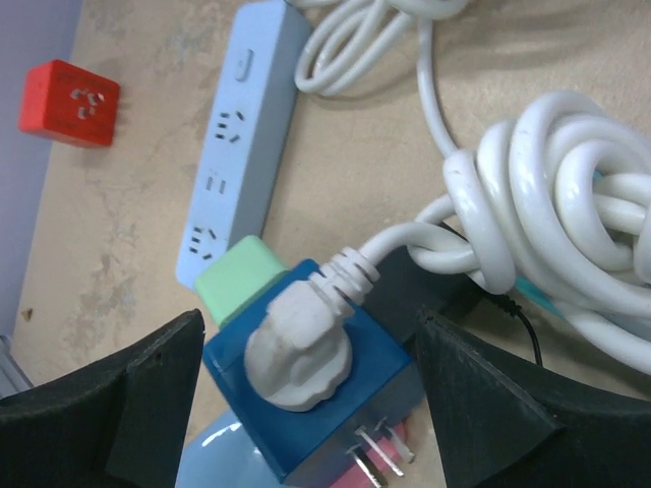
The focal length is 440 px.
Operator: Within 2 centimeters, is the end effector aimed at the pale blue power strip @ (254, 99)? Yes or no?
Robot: No
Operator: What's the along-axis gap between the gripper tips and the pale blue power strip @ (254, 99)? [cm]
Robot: Looks like 14.7 centimeters.
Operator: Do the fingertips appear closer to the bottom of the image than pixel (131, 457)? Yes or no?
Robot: No.
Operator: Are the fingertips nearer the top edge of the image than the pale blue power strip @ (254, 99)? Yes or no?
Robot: No.
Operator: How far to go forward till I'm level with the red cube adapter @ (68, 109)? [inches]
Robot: That'd be 10.3 inches.
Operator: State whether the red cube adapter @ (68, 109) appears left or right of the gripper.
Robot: Should be left.
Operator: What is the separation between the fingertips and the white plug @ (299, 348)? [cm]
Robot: The fingertips are 2.5 centimeters from the white plug @ (299, 348).
